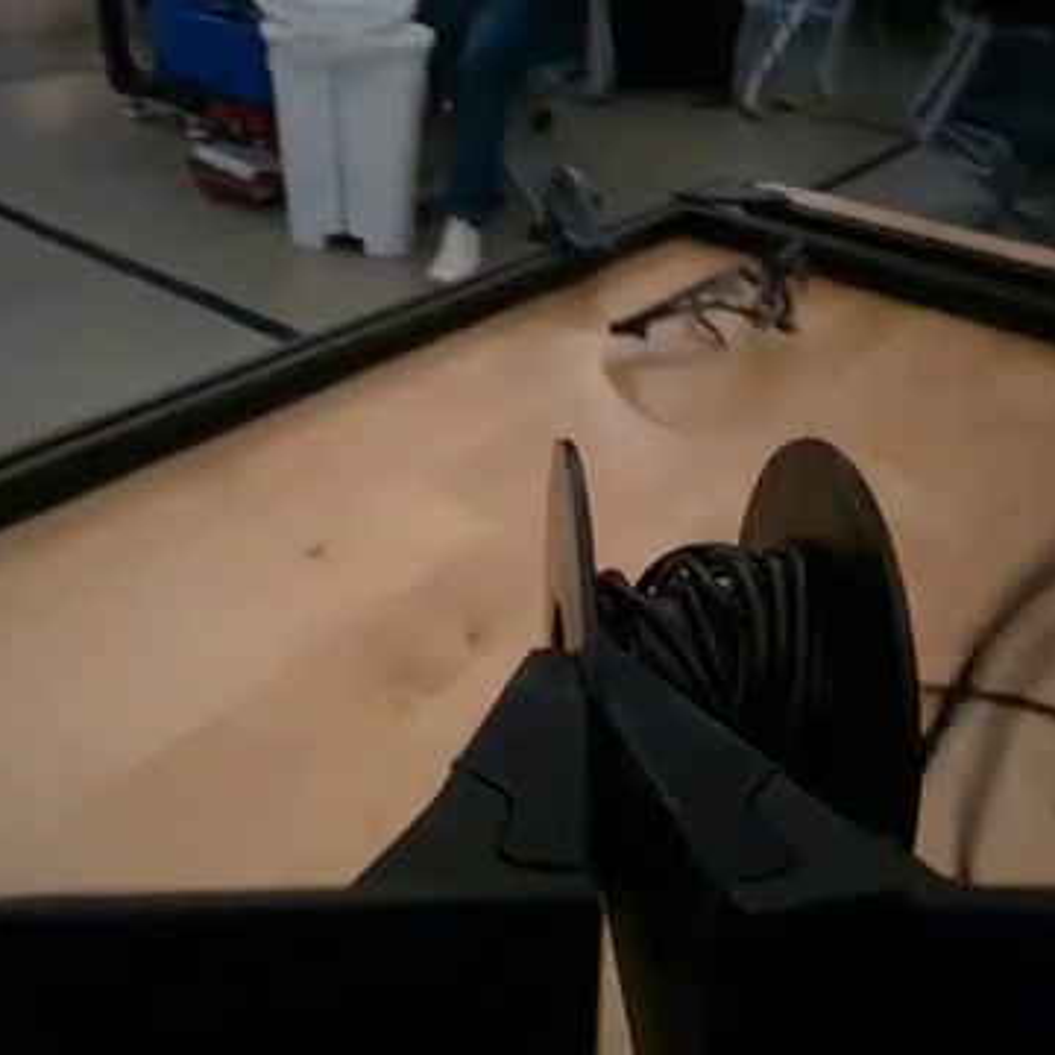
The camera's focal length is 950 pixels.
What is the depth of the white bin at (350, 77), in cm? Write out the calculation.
Actual size: about 38.9 cm
Opposite edges: (280, 136), (418, 139)
Size in the image = sqrt((418 - 280)^2 + (139 - 136)^2) = 138 px
Depth = focal length * actual size / size in the image = 950 * 38.9 / 138 = 267.8 cm
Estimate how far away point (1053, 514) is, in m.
0.391
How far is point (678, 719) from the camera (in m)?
0.086
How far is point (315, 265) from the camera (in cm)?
269.7
